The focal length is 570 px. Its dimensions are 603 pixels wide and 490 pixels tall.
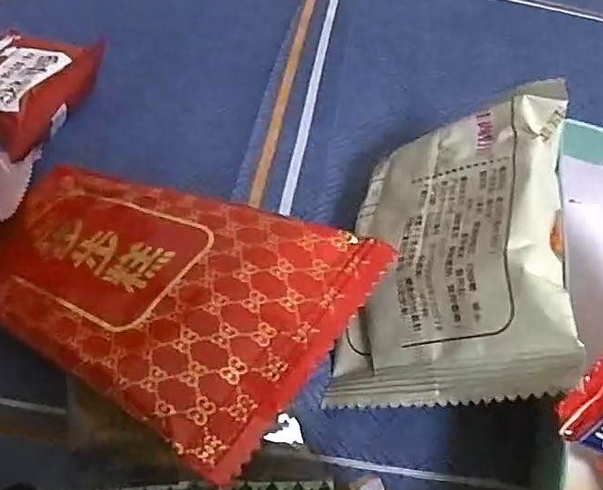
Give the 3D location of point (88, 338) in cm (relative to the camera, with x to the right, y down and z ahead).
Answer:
(-4.4, 1.8, 11.0)

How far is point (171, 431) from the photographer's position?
0.303ft

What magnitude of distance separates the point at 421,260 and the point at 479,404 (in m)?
0.041

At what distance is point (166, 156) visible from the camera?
7.27 inches

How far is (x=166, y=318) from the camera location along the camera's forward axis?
110 millimetres

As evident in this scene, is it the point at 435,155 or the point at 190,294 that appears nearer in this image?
the point at 190,294

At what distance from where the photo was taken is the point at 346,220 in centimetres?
16.7

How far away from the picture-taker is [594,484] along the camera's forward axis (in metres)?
0.118

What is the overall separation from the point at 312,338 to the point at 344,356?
35 millimetres

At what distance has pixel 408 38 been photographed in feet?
0.729

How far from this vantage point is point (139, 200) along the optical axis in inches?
5.63

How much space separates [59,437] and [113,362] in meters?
0.045

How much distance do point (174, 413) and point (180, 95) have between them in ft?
0.460

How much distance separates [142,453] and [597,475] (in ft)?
0.368

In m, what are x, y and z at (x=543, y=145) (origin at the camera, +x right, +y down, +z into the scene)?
(0.058, -0.027, 0.128)

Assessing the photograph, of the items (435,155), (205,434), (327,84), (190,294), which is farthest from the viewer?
(327,84)

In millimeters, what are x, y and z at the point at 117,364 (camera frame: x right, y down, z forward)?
(-36, 22, 104)

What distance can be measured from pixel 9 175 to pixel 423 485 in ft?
0.479

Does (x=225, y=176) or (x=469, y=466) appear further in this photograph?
(x=225, y=176)

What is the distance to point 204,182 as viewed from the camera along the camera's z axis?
177 mm

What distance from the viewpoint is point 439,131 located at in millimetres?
151

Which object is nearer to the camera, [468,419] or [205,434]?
[205,434]

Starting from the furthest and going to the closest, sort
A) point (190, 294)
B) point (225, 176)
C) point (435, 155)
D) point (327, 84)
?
point (327, 84), point (225, 176), point (435, 155), point (190, 294)
